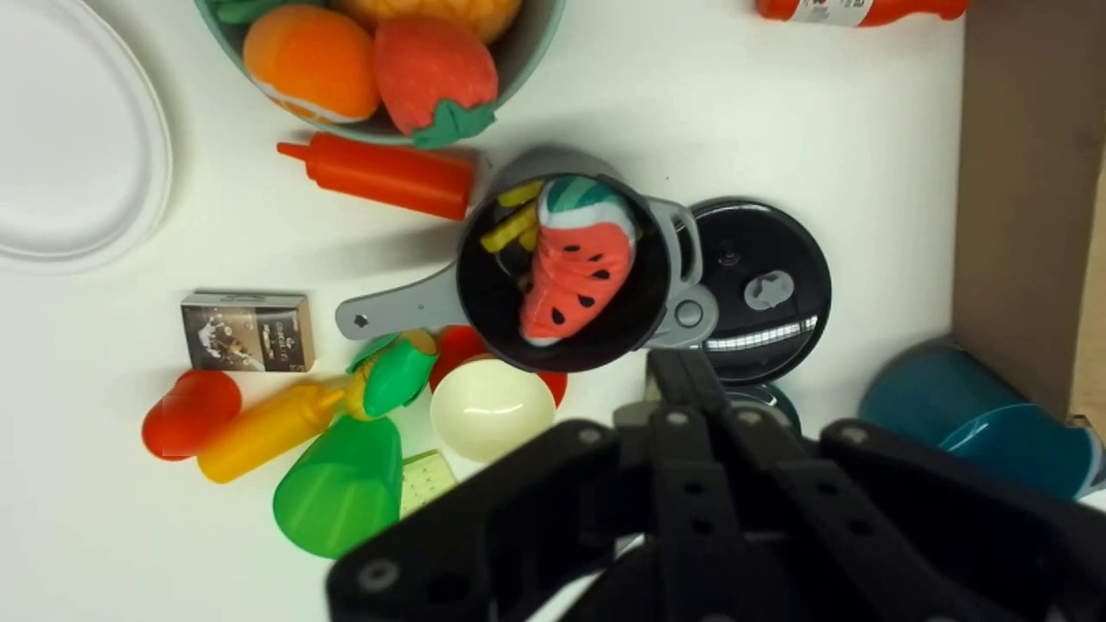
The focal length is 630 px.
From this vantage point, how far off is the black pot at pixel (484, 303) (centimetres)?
Estimated at 36.7 cm.
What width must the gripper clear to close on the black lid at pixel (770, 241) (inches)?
Best guess: 3.0 in.
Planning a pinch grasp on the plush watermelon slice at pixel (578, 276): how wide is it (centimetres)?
Looks like 5.5 cm.
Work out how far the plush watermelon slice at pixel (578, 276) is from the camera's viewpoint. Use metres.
It's about 0.351 m away.
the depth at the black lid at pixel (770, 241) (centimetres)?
Maybe 39.7 cm.
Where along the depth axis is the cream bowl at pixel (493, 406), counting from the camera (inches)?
Looks like 17.2 in.
